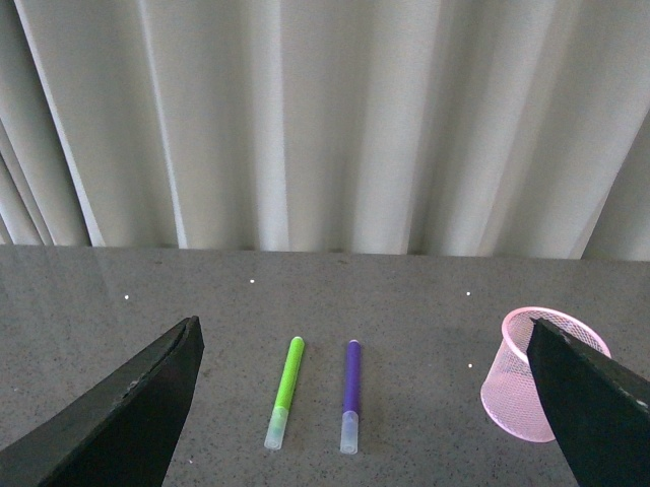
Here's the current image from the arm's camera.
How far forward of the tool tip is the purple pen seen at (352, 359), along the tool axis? approx. 0.250 metres
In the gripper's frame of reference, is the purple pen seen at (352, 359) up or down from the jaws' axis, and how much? down 0.261 metres
